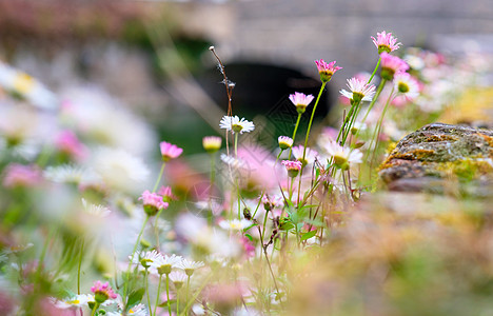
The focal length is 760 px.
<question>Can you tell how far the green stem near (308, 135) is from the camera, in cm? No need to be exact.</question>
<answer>Somewhere near 42 cm.</answer>
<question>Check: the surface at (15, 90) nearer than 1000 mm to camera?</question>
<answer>yes</answer>
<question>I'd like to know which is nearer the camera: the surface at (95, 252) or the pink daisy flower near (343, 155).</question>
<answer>Should be the pink daisy flower near (343, 155).</answer>
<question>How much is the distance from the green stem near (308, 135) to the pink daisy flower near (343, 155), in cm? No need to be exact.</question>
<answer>I get 4 cm.</answer>
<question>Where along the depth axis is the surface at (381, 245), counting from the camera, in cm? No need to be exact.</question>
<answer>It's about 30 cm away.</answer>
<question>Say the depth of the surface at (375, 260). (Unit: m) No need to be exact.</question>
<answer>Around 0.30 m.</answer>
